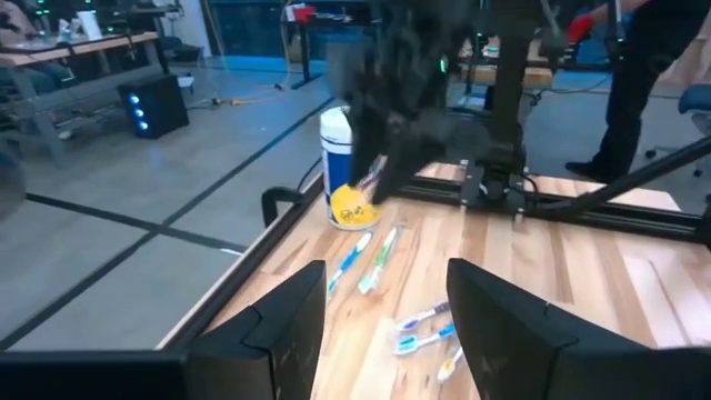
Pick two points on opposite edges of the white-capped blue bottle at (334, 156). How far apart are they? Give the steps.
Physical size ≈ 21.7 cm
Opposite edges: (321, 115), (358, 229)
Apparent size = √((358 − 321)² + (229 − 115)²) = 120 px
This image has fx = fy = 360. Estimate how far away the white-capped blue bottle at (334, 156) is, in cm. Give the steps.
Depth = focal length × physical size / apparent size = 360 × 21.7 / 120 = 65.1 cm
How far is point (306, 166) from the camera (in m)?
2.802
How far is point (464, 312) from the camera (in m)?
0.092
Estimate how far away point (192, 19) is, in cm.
480.5
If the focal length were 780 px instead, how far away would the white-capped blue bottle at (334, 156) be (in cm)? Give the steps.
Depth = focal length × physical size / apparent size = 780 × 21.7 / 120 = 141.1 cm
